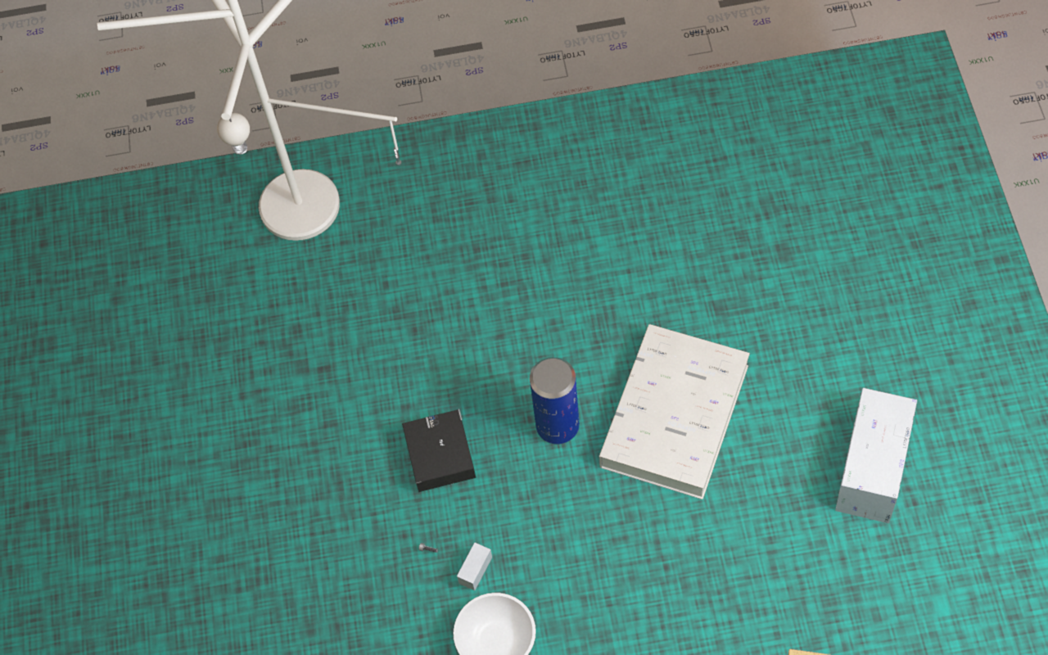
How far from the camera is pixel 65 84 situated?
3189 millimetres

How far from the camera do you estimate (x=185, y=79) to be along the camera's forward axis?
3.177 meters

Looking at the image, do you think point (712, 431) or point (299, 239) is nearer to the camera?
point (712, 431)

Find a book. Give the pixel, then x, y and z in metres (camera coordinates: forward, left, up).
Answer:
(675, 411), at (2.044, -0.180, -0.100)

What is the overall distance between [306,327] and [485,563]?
0.402 metres

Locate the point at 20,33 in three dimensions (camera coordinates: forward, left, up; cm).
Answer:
(325.3, 95.4, 55.7)

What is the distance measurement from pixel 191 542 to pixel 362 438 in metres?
0.237

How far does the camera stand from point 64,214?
227.4 centimetres

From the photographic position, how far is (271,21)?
77.11 inches

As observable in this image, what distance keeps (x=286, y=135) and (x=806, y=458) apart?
1.401 m

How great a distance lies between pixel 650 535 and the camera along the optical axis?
78.97 inches

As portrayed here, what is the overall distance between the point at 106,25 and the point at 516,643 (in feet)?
2.701

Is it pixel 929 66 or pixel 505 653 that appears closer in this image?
pixel 505 653

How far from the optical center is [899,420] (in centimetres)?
197.2

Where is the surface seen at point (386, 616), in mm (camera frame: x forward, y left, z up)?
(1979, 159, -334)

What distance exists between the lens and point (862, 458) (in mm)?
1953

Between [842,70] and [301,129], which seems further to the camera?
[301,129]

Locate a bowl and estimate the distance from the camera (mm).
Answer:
(494, 626), 1961 mm

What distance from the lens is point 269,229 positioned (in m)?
2.233
